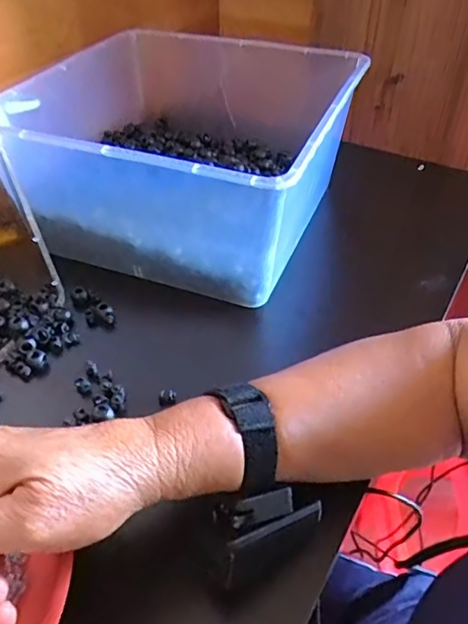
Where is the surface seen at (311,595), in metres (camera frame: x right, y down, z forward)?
(0.050, 0.181, 0.357)

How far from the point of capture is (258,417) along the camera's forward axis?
299mm

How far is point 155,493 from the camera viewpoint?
0.896 ft

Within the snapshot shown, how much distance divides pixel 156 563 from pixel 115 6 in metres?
0.641

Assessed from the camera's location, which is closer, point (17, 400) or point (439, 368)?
point (439, 368)

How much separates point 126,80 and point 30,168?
248 mm

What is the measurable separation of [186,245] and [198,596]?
26.6 cm

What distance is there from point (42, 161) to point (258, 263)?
7.80 inches

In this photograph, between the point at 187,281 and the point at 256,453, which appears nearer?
the point at 256,453

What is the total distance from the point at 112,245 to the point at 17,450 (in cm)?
27.7

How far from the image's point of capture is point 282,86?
2.001ft

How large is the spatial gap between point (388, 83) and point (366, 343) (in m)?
0.499

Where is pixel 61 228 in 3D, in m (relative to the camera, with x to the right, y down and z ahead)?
(-0.162, -0.079, 0.503)

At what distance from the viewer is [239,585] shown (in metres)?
0.364

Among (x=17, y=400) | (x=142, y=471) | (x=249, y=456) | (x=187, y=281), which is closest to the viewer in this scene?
(x=142, y=471)

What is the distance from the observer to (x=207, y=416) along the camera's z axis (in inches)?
11.56

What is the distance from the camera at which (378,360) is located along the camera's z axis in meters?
0.336

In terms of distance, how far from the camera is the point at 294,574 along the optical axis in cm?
36.2

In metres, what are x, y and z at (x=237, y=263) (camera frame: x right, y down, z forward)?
(0.003, -0.042, 0.460)

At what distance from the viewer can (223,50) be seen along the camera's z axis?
0.608 meters

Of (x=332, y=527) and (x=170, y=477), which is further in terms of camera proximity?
(x=332, y=527)

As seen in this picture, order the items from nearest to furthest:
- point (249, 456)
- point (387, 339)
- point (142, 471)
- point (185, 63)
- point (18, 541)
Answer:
point (18, 541) → point (142, 471) → point (249, 456) → point (387, 339) → point (185, 63)

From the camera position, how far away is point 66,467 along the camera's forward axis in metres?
0.249
